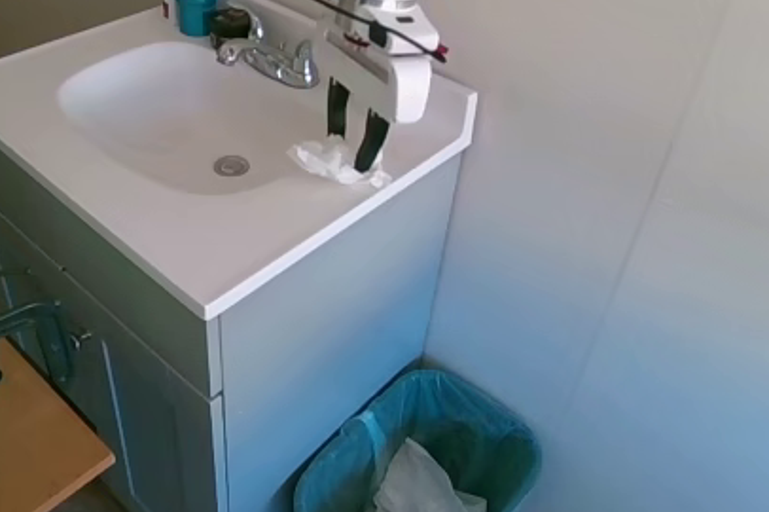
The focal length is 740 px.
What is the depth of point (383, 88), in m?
0.815
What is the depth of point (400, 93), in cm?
78.9
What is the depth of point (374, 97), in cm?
83.4
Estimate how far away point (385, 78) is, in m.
0.813
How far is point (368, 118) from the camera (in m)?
0.863
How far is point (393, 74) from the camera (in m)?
0.785
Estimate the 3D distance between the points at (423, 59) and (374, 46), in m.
0.055
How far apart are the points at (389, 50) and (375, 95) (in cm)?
7.0
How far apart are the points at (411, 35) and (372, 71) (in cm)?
7.2
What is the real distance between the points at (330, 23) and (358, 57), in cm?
7.1
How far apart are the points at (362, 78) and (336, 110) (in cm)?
9.1
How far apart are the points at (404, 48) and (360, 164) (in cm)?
17.0
